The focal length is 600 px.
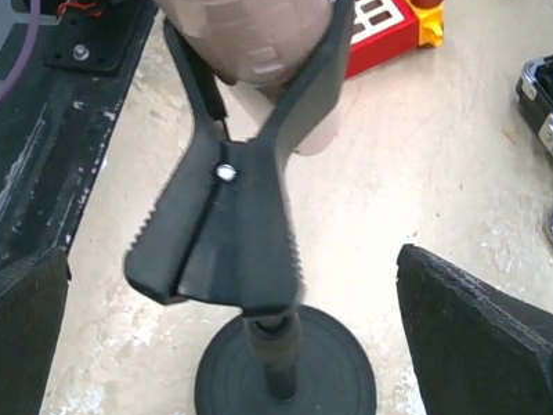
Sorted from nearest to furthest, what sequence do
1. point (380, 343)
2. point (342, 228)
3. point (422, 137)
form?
point (380, 343)
point (342, 228)
point (422, 137)

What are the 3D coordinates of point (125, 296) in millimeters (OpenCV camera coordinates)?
(-105, 61, 410)

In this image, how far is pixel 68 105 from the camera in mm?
485

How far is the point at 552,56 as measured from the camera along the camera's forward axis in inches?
17.22

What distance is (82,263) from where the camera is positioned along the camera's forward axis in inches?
16.67

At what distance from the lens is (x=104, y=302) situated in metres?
0.409

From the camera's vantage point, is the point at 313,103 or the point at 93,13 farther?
the point at 93,13

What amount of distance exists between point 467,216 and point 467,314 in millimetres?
327

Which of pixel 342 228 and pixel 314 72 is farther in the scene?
pixel 342 228

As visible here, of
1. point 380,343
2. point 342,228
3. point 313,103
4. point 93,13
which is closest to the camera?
point 313,103

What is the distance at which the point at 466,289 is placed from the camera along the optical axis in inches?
4.61

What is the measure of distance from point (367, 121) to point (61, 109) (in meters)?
0.248

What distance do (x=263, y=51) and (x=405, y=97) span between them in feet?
1.171

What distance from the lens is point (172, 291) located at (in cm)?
12.8

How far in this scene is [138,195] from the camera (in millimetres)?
446

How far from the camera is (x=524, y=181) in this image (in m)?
0.433

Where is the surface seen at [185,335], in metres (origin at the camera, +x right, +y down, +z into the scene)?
(-0.060, 0.084, 0.395)

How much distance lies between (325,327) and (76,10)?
1.179 feet

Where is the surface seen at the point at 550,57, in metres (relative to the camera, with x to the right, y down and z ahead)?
(0.195, -0.107, 0.437)

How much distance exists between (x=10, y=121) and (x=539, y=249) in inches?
16.19

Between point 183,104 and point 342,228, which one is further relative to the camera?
point 183,104

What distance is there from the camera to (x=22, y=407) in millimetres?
116

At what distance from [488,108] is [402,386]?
0.724ft
